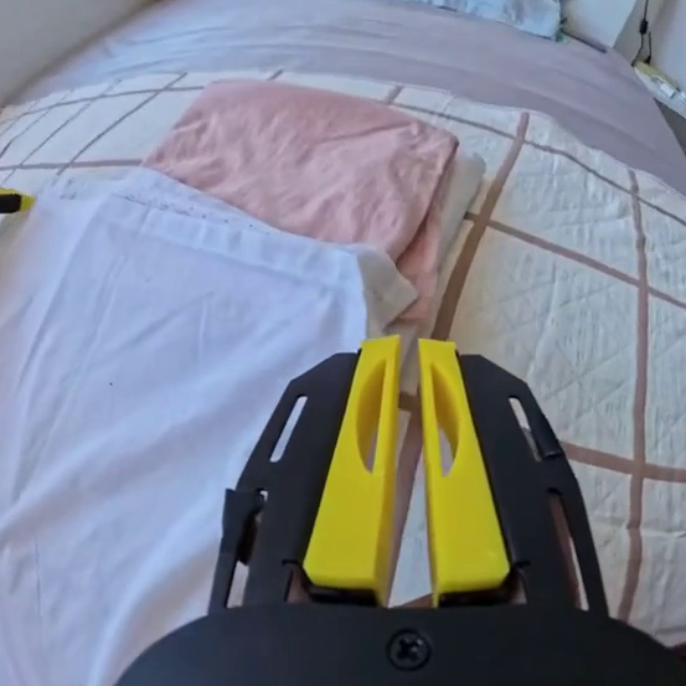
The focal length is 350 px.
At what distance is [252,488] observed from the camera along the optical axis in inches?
3.01

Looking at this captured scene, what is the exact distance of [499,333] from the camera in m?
0.253

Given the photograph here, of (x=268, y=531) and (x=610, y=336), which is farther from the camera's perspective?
(x=610, y=336)

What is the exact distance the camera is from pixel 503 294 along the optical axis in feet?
0.883

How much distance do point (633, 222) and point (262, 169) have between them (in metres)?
0.423

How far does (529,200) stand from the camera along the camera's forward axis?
0.327 metres

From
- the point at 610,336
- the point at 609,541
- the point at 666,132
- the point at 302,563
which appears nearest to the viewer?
the point at 302,563

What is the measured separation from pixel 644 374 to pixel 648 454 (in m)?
0.076

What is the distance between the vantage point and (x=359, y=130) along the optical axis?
287mm

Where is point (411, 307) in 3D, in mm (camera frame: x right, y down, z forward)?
(43, -23, 218)

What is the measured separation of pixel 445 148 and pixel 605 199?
0.803ft

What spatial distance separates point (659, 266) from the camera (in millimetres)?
291

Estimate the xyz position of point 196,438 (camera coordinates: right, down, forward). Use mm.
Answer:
(-101, 61, 222)

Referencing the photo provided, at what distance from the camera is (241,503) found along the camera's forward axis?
0.241 feet

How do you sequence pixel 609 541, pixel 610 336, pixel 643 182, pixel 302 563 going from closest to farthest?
1. pixel 302 563
2. pixel 609 541
3. pixel 610 336
4. pixel 643 182

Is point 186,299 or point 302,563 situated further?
point 186,299

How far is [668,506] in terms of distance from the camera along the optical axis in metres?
0.176

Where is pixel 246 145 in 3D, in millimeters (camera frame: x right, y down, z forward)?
(-90, -173, 283)

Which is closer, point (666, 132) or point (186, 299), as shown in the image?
point (186, 299)

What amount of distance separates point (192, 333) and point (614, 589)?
1.143 feet

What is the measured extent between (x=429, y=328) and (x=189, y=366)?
17.1cm

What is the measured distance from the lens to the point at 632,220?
324mm

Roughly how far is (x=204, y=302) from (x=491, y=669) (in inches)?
9.29
